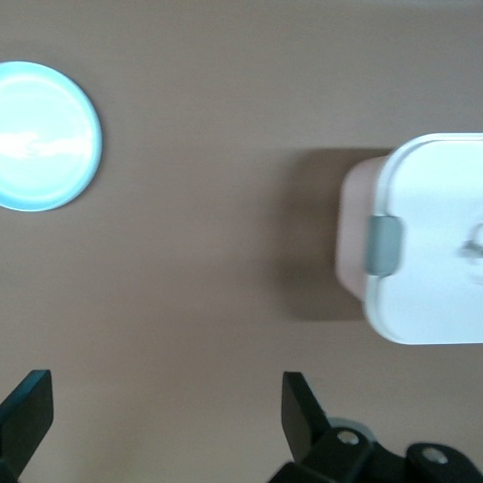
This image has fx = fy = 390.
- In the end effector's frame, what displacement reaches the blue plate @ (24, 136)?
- Move the gripper 8.1 inches left, 6.8 inches up and 14.0 inches forward.
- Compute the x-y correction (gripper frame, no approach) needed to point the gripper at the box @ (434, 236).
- In the gripper's frame, pointing the fingers straight at the box @ (434, 236) calls for a shift of 10.8 inches right and 1.9 inches up.
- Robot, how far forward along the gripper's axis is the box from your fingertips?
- 10.3 inches forward.
